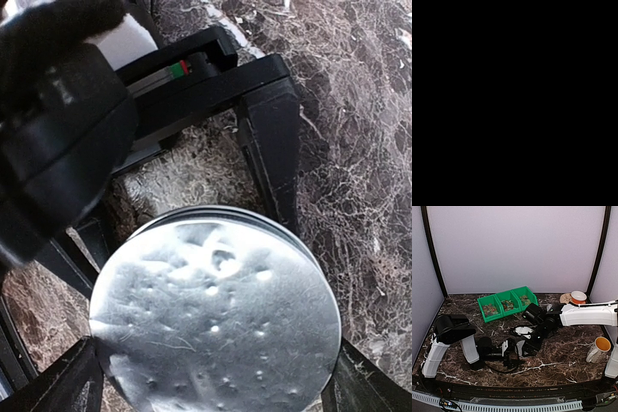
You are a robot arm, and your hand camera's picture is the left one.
| shift to point the jaws at the dimpled grey lid seen at <214, 319> | 0.1 cm to the right, then 2.2 cm up |
